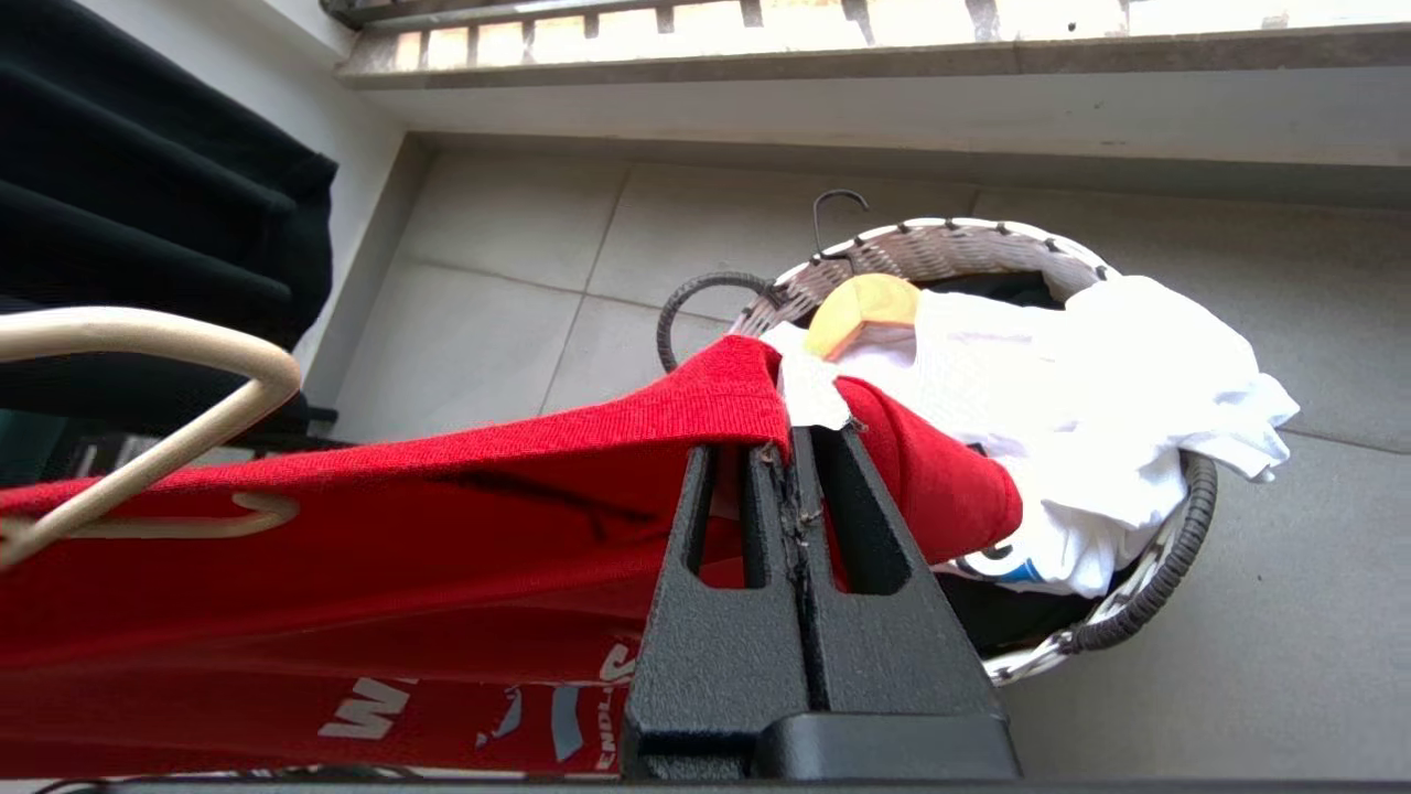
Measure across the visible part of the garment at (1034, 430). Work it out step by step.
Physical size ~ 19.9 cm
Edges: (1025, 307), (1048, 591)
Size in the image = sqrt((1048 - 1025)**2 + (591 - 307)**2) = 285 px
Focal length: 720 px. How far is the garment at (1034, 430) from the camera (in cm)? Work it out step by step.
Distance = focal length * physical size / size in the image = 720 * 19.9 / 285 = 50.3 cm
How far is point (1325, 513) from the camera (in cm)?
68.5
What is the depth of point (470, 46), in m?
1.123
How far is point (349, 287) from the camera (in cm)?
151.1
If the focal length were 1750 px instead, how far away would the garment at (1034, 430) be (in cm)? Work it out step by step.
Distance = focal length * physical size / size in the image = 1750 * 19.9 / 285 = 122.2 cm
